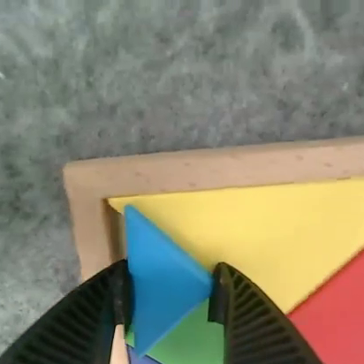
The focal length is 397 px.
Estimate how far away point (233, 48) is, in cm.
10.6
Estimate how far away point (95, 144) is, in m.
0.115
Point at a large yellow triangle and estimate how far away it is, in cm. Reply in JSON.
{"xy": [282, 225], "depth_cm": 12.0}
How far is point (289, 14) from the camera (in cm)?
10.3
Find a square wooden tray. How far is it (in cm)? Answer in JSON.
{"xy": [86, 213], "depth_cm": 11.9}
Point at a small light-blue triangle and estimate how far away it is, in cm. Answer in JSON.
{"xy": [154, 252], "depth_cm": 11.5}
